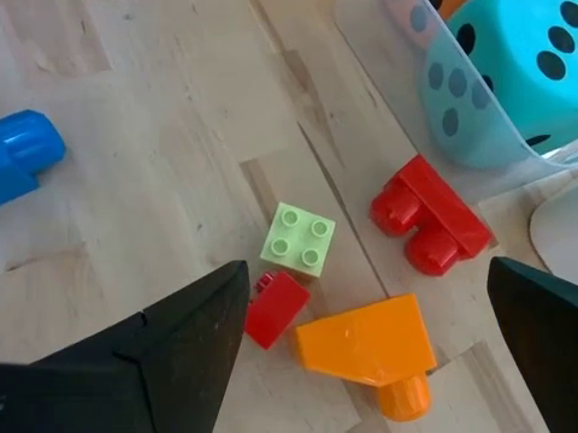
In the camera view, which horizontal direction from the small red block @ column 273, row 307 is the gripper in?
Right.
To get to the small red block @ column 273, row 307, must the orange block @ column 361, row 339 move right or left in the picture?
Left.
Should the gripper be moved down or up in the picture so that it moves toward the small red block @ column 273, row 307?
Down.
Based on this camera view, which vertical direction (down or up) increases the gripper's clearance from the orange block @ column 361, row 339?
Up.
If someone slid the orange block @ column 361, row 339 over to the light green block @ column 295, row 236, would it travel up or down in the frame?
Up.
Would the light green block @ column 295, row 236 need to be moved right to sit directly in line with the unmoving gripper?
Yes.
